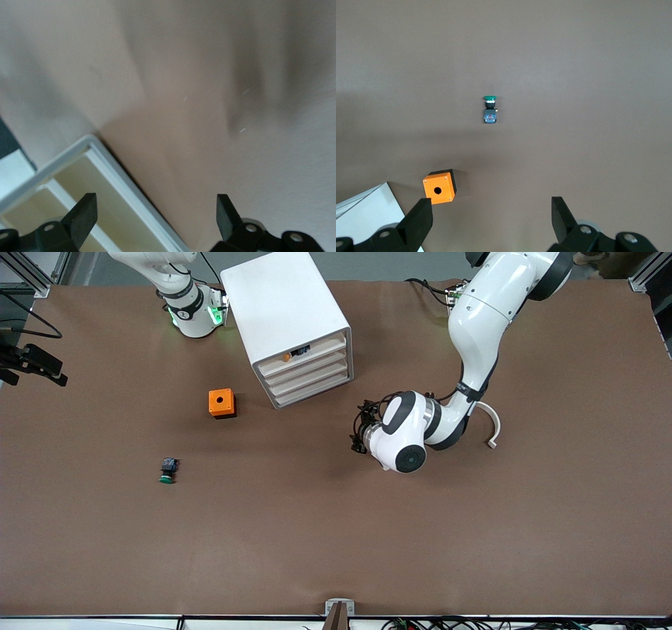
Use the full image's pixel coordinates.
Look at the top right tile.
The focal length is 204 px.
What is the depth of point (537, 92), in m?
0.607
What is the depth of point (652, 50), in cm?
59.2
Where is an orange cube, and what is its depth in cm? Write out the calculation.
Location: (439, 186)
Opposite edges: (437, 172), (442, 203)
Size in pixels = sqrt((442 - 437)**2 + (203 - 172)**2) = 31 px
Actual size ~ 9.0 cm
Distance from the camera = focal length * actual size / size in pixels = 204 * 9.0 / 31 = 59.2 cm
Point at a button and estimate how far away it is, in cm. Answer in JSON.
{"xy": [489, 110], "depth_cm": 58.6}
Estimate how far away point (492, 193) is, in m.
0.653
